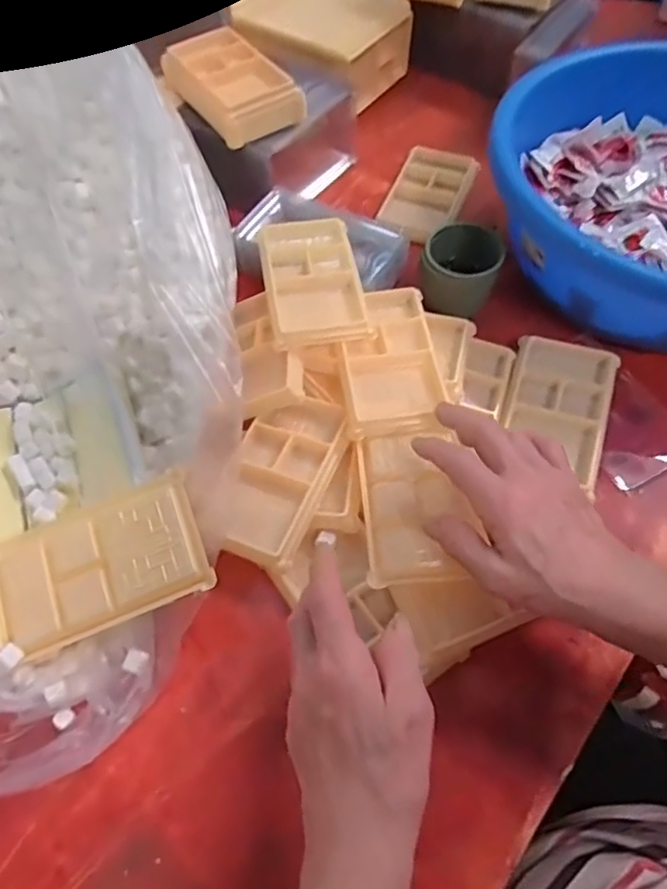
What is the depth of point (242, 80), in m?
0.547
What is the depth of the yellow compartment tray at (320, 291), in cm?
49.3
